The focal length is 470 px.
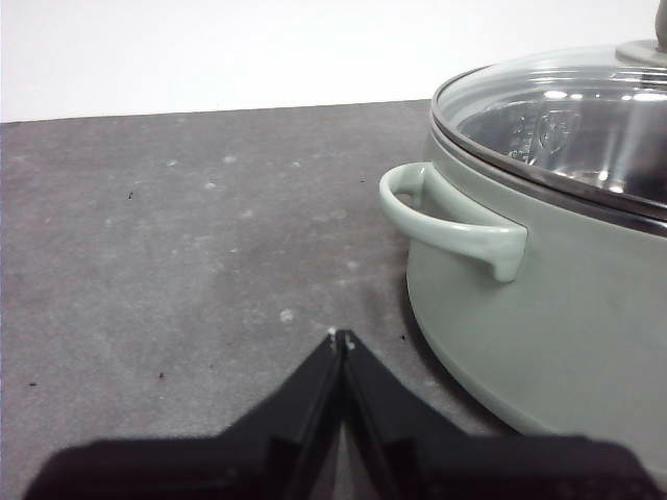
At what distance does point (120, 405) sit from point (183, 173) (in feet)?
1.048

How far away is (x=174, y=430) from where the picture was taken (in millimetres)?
245

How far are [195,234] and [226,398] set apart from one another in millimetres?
188

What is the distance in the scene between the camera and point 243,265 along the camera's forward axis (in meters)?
0.372

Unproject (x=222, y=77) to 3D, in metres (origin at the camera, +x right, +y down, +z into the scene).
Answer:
(-0.176, -0.257, 0.705)

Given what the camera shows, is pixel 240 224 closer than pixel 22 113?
Yes

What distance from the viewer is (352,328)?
1.013 ft

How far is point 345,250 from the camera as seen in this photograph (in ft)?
1.272

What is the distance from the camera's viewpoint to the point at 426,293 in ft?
0.755

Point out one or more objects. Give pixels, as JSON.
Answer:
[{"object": "lid", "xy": [562, 115]}]

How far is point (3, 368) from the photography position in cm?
28.2

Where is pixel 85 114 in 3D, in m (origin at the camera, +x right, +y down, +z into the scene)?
(-0.373, -0.200, 0.696)

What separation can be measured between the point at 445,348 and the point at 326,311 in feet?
0.399

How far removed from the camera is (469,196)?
179 millimetres

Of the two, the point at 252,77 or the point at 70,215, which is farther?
the point at 252,77

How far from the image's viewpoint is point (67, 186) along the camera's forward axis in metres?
0.497

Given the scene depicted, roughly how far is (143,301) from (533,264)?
270 mm

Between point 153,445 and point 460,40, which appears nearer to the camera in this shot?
point 153,445
